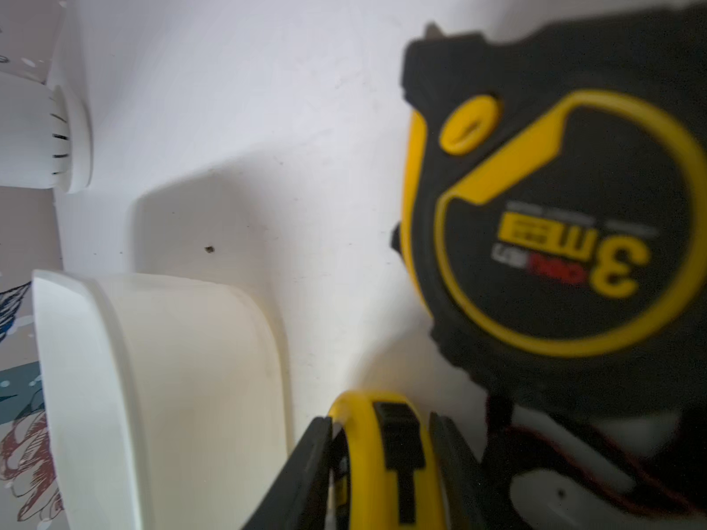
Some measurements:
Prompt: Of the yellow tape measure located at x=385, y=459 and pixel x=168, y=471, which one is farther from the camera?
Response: pixel x=168, y=471

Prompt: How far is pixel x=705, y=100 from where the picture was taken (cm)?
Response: 3.4 cm

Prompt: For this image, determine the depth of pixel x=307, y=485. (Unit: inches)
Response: 2.8 in

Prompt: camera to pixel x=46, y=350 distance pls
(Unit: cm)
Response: 26.2 cm

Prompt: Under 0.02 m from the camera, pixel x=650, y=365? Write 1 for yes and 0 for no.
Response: 0

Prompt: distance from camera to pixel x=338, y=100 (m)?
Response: 0.117 m

